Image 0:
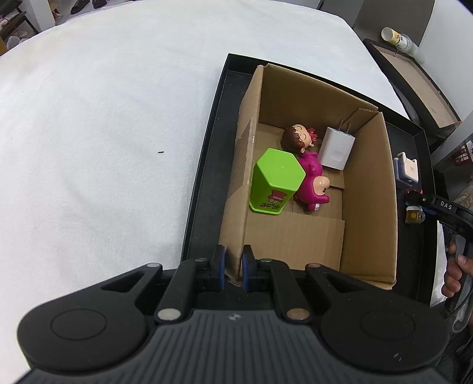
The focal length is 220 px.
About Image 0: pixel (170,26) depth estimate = 13.2 in
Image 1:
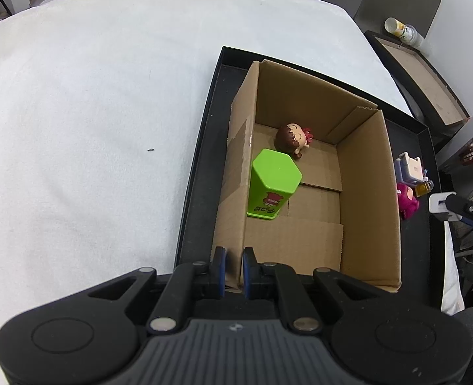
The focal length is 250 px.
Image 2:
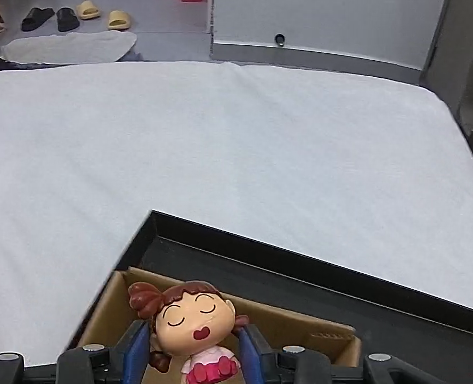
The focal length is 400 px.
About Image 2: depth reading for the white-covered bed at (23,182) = 16.8 in
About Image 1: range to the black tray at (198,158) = 10.7 in
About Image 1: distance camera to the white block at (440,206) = 8.0 in
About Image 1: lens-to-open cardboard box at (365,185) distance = 9.8 in
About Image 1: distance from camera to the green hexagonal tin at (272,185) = 8.3 in
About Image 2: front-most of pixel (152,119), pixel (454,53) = pixel (152,119)
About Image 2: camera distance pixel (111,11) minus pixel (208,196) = 59.0 in
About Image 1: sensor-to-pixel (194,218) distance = 9.8 in
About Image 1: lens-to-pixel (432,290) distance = 11.2 in
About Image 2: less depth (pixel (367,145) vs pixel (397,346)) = pixel (397,346)
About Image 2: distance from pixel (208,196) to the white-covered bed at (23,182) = 8.8 in
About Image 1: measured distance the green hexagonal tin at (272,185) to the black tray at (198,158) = 4.0 in
